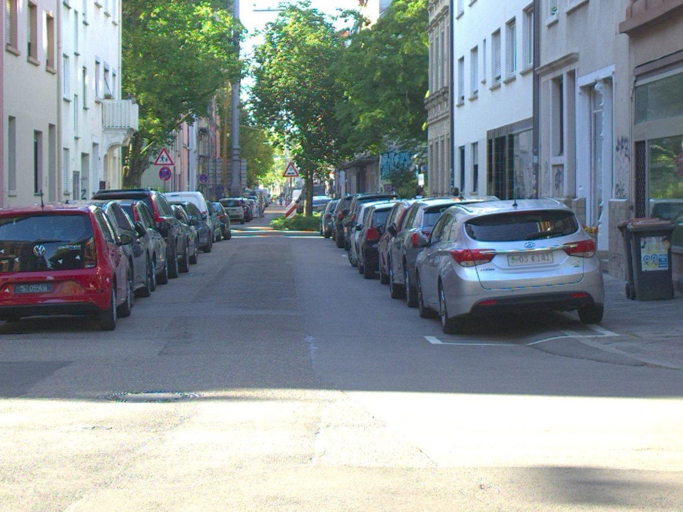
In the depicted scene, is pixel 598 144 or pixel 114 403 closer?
pixel 114 403

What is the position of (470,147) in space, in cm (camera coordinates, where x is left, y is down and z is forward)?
(-413, -345, 6038)

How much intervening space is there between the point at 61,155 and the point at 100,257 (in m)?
29.5

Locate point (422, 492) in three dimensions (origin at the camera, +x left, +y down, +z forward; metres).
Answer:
(-0.41, 1.19, 9.53)

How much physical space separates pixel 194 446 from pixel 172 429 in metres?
1.07

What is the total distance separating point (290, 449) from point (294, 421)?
144 cm

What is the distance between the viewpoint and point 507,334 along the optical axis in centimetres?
2200

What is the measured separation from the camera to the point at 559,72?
39.3 m

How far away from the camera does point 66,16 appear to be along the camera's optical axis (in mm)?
51161

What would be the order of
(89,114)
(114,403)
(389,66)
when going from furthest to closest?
1. (389,66)
2. (89,114)
3. (114,403)

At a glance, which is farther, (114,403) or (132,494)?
(114,403)

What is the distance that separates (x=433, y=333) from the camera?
21867 mm

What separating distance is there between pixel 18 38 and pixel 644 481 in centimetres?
3424

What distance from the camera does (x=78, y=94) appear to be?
175 feet

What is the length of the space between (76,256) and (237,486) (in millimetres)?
12115

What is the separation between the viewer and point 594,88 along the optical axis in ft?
114

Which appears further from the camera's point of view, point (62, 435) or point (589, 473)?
point (62, 435)

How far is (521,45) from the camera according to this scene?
4650 centimetres

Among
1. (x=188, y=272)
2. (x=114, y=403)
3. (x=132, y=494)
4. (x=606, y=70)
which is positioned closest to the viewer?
(x=132, y=494)

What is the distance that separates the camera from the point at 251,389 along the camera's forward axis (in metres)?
14.8

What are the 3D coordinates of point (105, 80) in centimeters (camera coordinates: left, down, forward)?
(783, -579, 6221)

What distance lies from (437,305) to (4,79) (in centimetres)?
1645

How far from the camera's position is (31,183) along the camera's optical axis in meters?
45.5
